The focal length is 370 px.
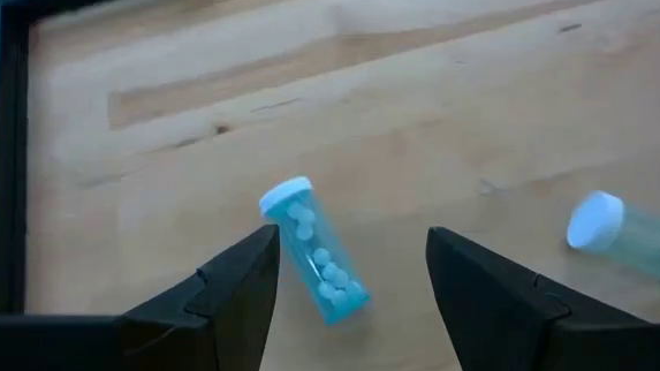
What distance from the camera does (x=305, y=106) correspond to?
0.654 feet

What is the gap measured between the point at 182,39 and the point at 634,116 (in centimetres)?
24.5

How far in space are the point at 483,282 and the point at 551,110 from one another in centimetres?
14.6

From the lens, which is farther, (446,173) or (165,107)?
(165,107)

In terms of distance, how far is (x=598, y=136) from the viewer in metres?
0.181

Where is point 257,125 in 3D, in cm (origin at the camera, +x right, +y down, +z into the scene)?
(-3.9, -3.2, 19.9)

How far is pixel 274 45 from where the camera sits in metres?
0.212

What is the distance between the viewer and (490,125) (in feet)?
0.614

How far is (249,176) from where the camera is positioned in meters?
0.191

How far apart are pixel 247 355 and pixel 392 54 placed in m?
0.173

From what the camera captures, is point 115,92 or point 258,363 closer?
point 258,363

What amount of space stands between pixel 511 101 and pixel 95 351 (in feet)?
0.660

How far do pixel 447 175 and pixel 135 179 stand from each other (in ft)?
0.530

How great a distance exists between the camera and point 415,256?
0.568 ft

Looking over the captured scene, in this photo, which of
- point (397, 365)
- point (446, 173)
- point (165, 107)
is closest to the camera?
point (397, 365)

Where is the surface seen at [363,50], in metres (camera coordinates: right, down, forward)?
(0.018, -0.075, 0.205)

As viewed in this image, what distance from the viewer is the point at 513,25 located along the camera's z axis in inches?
7.93

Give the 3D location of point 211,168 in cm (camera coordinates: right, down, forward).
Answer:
(-6.2, -0.9, 19.4)

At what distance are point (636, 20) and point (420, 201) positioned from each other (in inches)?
6.01

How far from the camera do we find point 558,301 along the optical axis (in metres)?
0.065

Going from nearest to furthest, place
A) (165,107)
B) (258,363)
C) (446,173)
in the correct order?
(258,363) < (446,173) < (165,107)

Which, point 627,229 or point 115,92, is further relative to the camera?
point 115,92

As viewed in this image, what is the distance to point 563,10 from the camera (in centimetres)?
20.1
